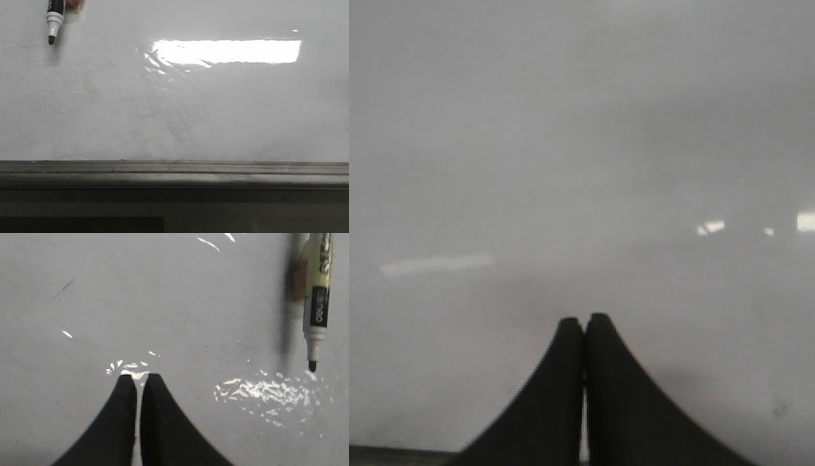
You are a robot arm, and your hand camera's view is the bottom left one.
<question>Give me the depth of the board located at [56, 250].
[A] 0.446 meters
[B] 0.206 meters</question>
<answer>B</answer>
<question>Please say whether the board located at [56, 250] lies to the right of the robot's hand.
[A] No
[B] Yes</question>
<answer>A</answer>
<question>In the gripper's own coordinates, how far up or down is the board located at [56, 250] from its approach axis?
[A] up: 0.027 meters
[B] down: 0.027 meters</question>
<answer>A</answer>
